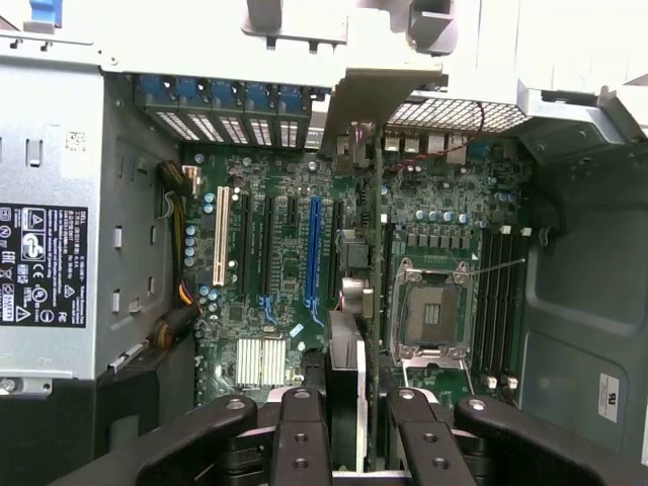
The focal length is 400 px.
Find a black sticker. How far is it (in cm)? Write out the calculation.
Location: (44, 238)
Edges: (41, 325), (44, 206)
Apparent size = √((44 − 41)² + (325 − 206)²) = 119 px
Actual size ≈ 6.3 cm
Distance from the camera = focal length × actual size ÷ apparent size = 400 × 6.3 ÷ 119 = 21.2 cm
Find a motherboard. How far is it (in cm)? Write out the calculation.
Location: (281, 255)
Edges: (183, 275), (522, 272)
Apparent size = √((522 − 183)² + (275 − 272)²) = 339 px
Actual size ≈ 31.6 cm
Distance from the camera = focal length × actual size ÷ apparent size = 400 × 31.6 ÷ 339 = 37.3 cm
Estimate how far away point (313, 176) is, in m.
0.361
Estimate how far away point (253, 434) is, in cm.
9.7
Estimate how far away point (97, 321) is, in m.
0.214
